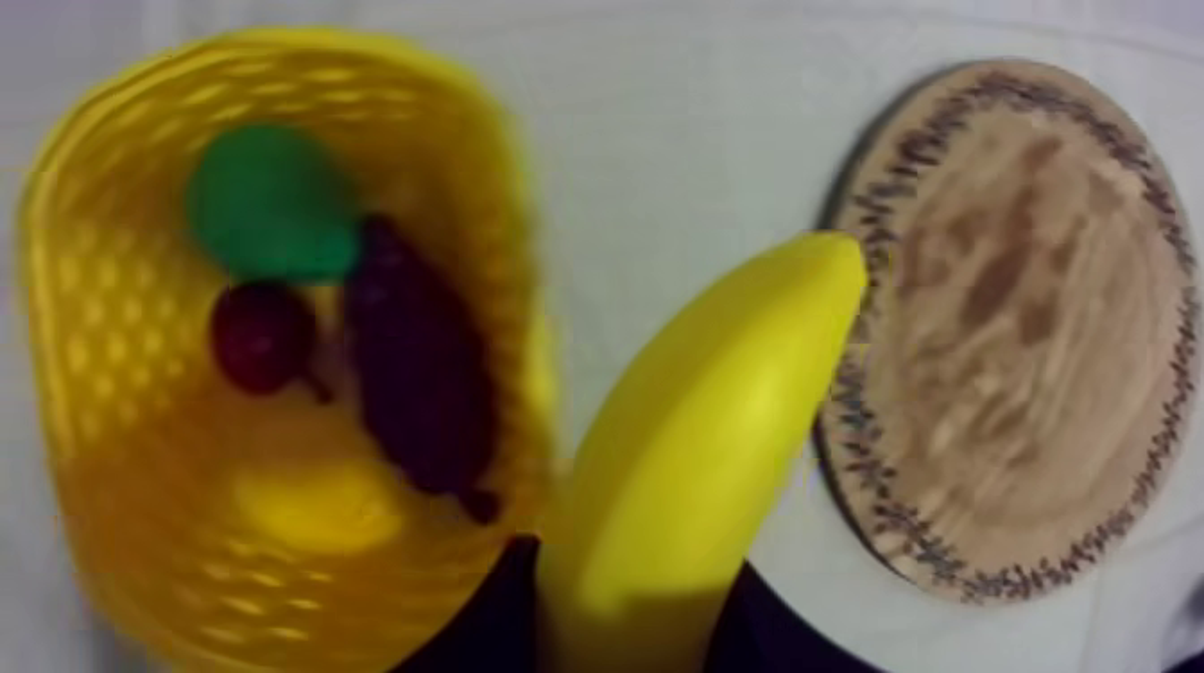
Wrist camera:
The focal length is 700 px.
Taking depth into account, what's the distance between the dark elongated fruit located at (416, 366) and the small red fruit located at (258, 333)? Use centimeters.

roughly 7.5 centimeters

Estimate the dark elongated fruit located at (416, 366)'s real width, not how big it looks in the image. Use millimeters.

roughly 52 millimeters

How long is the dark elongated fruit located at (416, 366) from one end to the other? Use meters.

roughly 0.113 meters

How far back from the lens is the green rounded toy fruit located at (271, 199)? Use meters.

roughly 0.241 meters

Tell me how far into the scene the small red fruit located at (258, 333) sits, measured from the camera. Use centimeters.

roughly 26.5 centimeters

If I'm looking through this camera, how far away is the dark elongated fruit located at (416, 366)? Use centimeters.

roughly 25.6 centimeters

